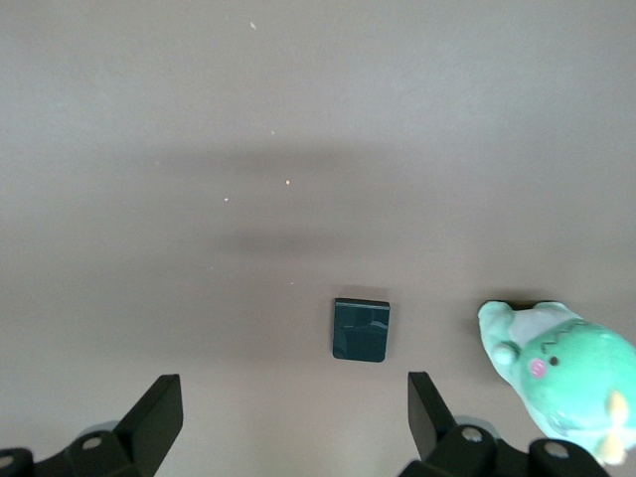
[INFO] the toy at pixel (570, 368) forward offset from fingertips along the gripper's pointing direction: 6 inches
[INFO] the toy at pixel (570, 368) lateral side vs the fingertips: Right
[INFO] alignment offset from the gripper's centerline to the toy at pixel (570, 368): 9 inches right, then 3 inches down
